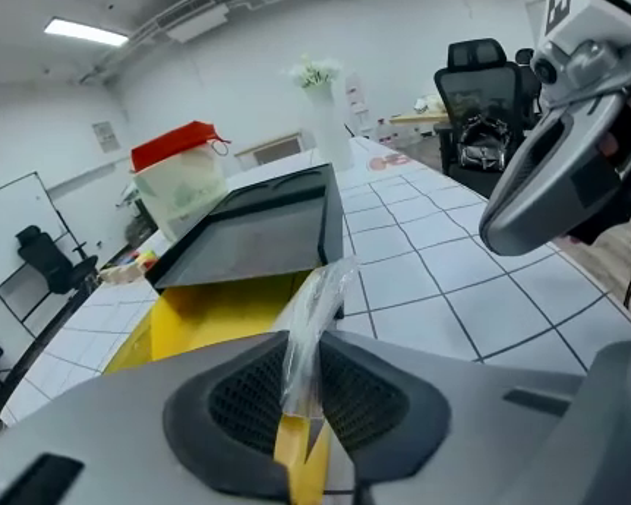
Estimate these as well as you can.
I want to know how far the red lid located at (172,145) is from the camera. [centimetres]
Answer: It's 30.9cm away.
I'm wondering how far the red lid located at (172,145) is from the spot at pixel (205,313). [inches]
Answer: Looks like 11.4in.
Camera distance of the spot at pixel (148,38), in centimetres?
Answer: Looks like 199.2cm.
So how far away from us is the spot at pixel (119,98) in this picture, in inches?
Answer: I'd estimate 108.2in.
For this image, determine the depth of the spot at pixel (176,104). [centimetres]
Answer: 295.7cm.
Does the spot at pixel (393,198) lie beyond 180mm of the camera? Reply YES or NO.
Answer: YES
